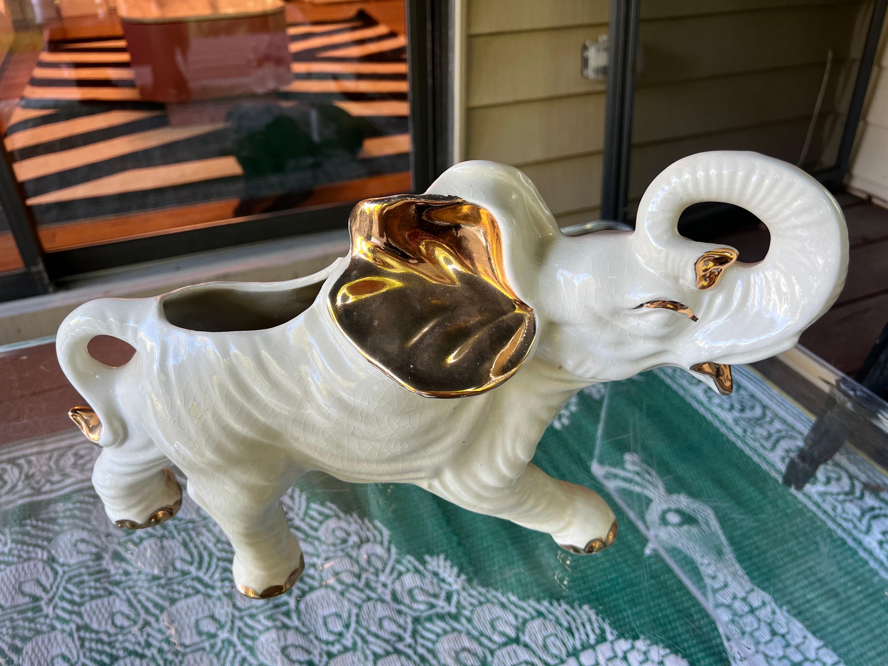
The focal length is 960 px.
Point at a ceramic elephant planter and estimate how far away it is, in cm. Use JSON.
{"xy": [441, 349], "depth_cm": 39.4}
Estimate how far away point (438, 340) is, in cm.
39.5
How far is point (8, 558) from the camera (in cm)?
57.2
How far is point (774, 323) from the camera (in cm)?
37.3
